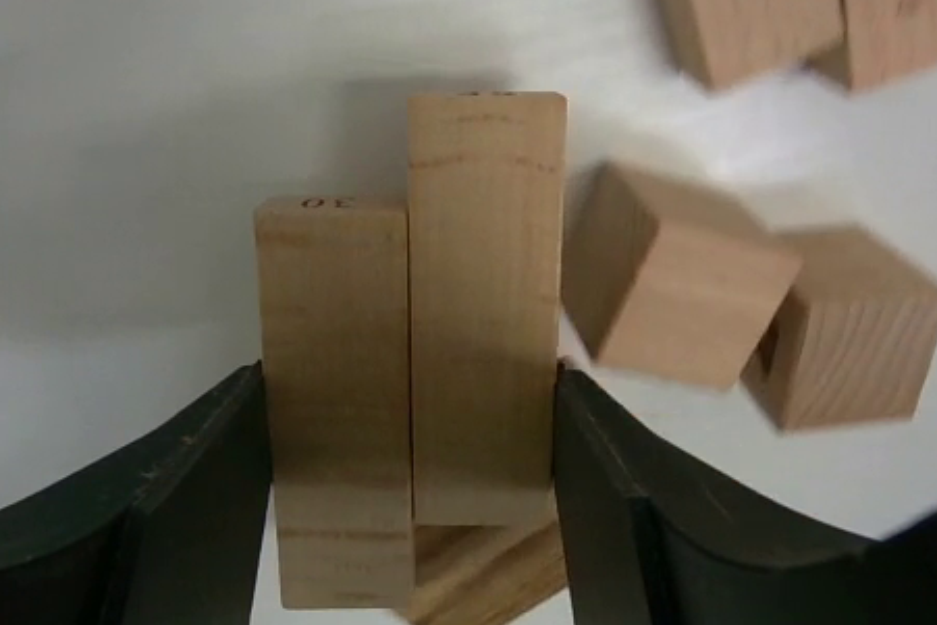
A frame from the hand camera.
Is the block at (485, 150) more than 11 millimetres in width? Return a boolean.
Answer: true
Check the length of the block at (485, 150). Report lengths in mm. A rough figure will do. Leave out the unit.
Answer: 75
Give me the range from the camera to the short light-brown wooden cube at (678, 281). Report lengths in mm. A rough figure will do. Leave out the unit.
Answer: 140
